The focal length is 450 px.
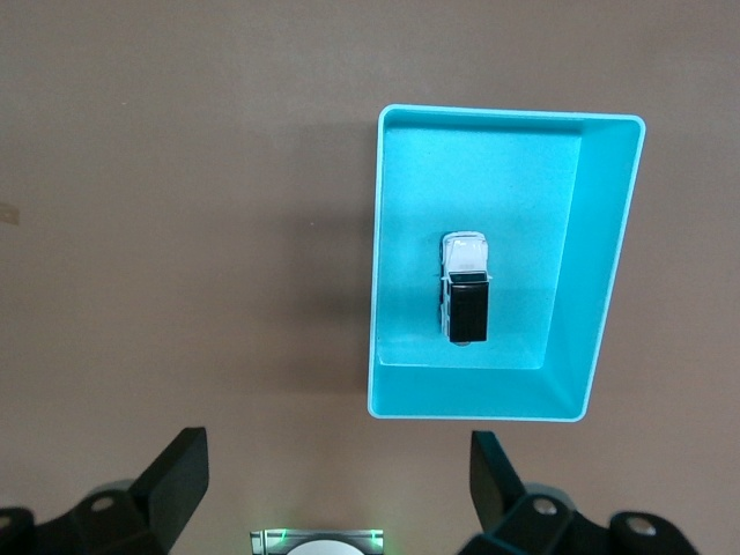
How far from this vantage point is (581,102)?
487 millimetres

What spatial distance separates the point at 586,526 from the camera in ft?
0.343

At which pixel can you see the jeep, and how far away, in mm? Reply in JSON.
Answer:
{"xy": [465, 290], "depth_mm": 490}

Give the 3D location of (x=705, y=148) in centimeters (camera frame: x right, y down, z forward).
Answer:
(37.9, -14.9, 50.3)

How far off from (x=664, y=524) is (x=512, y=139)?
46.1 centimetres

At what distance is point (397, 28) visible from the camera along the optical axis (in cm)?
46.1

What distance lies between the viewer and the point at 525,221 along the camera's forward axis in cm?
52.6

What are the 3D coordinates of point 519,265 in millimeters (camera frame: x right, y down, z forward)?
(178, -17, 542)

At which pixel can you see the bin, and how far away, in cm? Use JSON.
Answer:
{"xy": [592, 266], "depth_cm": 47.2}

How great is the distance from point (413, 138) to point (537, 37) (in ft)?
0.537

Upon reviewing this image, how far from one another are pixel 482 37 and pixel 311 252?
298mm

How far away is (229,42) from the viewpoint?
18.19 inches

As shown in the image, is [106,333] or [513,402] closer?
[513,402]

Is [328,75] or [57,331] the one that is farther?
[57,331]

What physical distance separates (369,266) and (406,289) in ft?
0.177

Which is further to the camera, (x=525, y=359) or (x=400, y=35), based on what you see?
(x=525, y=359)

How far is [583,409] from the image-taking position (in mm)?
486

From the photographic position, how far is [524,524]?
99mm

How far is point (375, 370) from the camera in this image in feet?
1.651
